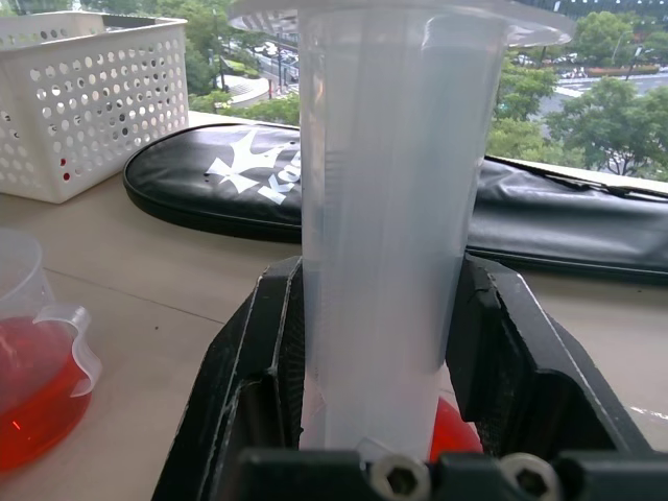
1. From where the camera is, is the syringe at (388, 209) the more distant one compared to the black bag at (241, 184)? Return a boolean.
False
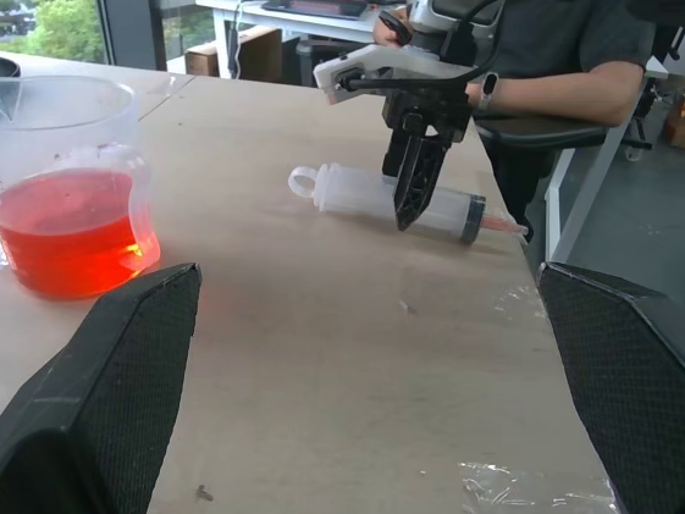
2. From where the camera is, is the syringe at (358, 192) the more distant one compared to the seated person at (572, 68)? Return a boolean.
False
